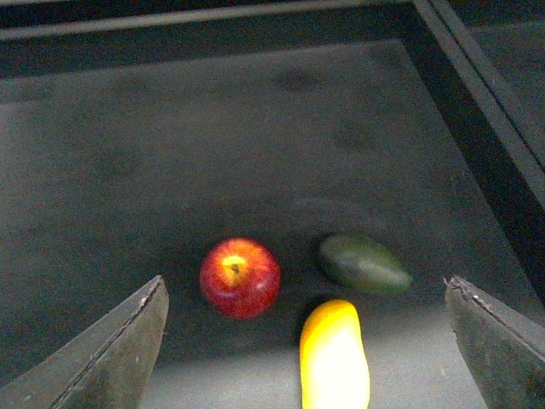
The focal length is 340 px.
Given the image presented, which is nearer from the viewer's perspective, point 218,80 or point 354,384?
point 354,384

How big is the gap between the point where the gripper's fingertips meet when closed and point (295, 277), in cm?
27.8

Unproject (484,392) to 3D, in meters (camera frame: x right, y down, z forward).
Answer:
(0.053, 0.046, 0.084)

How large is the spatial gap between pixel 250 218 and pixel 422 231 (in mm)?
206

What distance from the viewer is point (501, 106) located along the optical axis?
43.3 cm

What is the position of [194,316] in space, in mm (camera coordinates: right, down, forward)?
(-82, 113, 355)

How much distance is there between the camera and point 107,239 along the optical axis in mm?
407

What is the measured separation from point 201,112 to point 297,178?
0.18 metres

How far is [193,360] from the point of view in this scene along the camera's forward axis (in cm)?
33.5

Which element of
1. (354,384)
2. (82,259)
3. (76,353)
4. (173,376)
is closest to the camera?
(76,353)

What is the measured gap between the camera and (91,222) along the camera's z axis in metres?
0.42

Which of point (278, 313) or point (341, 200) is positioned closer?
point (278, 313)

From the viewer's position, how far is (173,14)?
1.715ft

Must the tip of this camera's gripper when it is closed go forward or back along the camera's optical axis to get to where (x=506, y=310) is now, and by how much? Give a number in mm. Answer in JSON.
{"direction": "back", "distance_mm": 20}

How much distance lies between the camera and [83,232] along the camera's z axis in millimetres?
413

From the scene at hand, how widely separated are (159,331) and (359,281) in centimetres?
26.9

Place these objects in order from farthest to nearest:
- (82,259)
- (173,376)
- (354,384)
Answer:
(82,259) → (173,376) → (354,384)

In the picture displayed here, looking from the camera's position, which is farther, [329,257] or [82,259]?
[82,259]

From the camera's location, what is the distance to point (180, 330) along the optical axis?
1.146ft

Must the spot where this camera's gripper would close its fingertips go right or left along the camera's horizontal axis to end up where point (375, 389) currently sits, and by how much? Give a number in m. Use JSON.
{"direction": "right", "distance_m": 0.090}

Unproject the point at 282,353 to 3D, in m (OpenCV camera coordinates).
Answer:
(0.009, 0.144, 0.337)

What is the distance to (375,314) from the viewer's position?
35.3 cm

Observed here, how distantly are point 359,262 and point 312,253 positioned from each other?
70 millimetres

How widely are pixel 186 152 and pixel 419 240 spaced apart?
0.32 m

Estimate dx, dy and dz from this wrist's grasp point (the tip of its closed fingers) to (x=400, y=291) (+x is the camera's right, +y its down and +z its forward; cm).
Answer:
(11.8, 5.9, 23.3)

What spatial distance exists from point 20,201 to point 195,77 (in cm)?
30.5

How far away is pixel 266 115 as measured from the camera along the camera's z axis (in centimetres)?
50.1
